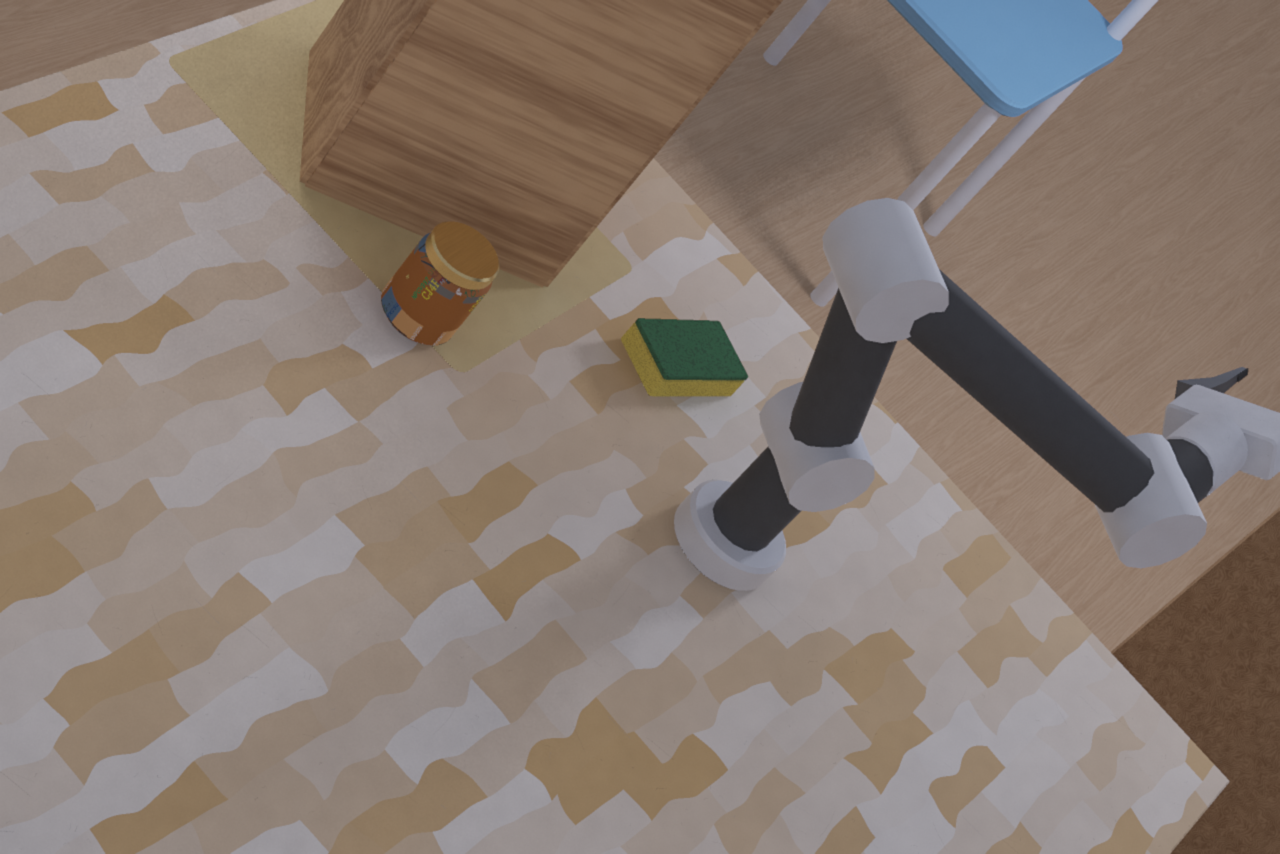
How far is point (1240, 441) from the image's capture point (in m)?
2.48

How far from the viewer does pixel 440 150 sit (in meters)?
2.52

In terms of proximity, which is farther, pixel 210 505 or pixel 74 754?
pixel 210 505

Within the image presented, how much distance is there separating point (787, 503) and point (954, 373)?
0.795 feet

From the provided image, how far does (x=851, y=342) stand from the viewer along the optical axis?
2306 millimetres

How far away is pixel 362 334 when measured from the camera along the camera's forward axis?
246.5 cm

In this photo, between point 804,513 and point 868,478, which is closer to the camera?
point 868,478

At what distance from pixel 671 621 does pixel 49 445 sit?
0.59 meters

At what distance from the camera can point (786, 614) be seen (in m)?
2.55

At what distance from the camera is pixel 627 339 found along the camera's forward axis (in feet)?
8.72

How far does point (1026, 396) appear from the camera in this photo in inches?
91.05

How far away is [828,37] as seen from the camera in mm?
4603

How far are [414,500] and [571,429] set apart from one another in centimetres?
22.7

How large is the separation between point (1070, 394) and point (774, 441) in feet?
0.90

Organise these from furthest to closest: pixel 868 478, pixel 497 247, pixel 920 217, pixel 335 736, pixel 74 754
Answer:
pixel 920 217, pixel 497 247, pixel 868 478, pixel 335 736, pixel 74 754

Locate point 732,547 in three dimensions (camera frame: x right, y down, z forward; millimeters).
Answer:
(84, 110, 2511)

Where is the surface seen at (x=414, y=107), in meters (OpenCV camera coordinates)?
(-0.203, -0.287, 2.483)
